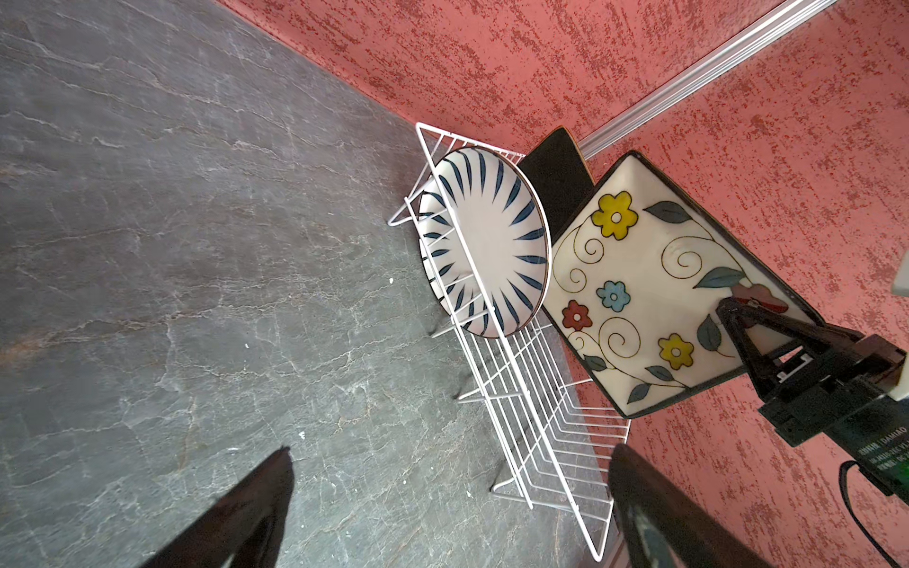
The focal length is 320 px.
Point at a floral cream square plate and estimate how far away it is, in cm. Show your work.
Pixel: (648, 263)
Opposite edges: (594, 379), (727, 232)
Span in pixels = √((727 - 594)² + (379 - 232)²) = 198 px
Real span ≈ 20.7 cm
Distance from the camera = focal length · real span / span in pixels = 320 · 20.7 / 198 = 33.5 cm
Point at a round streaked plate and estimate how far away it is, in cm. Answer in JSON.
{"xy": [490, 194], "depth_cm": 33.7}
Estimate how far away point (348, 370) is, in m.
0.309
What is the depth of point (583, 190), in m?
0.433
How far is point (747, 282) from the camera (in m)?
0.286
